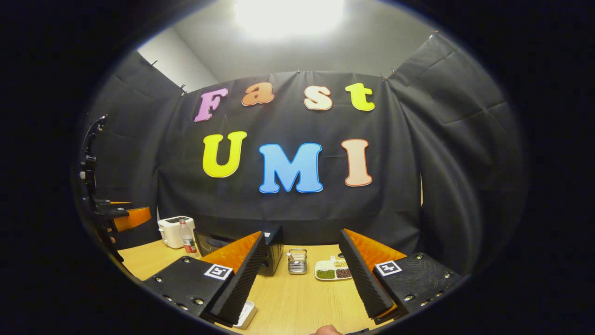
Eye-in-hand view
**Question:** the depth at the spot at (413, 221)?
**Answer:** 0.669 m.

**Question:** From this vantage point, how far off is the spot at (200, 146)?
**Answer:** 0.866 m.

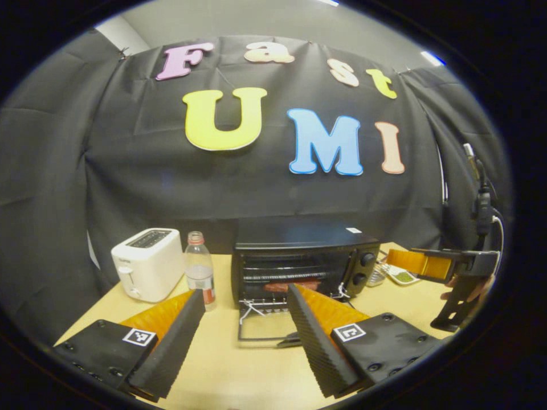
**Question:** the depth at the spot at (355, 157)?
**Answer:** 0.765 m.

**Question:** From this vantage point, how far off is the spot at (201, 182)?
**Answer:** 0.662 m.

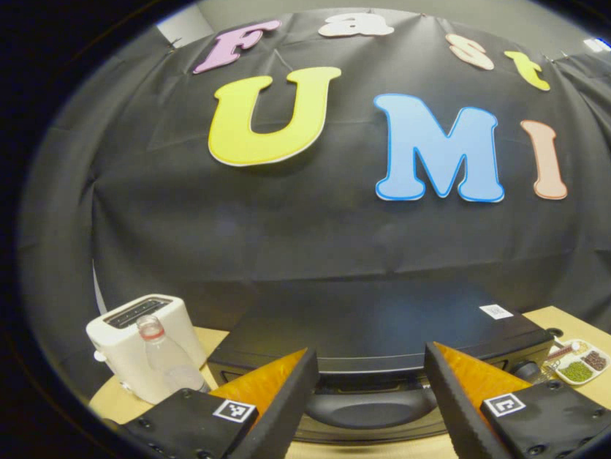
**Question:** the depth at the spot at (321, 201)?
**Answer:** 0.515 m.

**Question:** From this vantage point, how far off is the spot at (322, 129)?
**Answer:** 0.508 m.

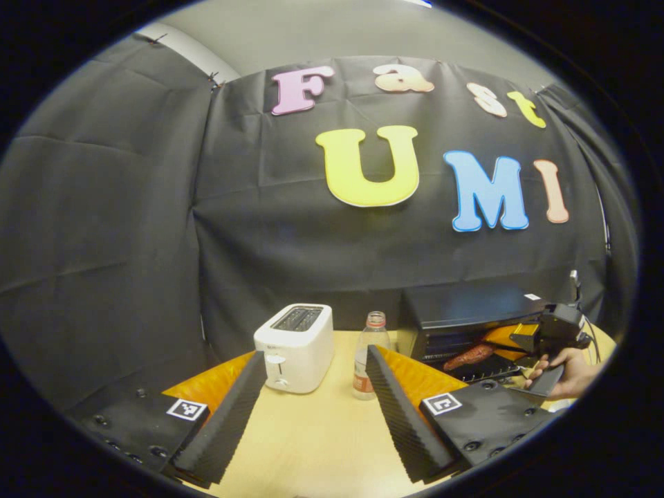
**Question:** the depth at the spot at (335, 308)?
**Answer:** 0.743 m.

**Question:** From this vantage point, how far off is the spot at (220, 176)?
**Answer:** 0.760 m.

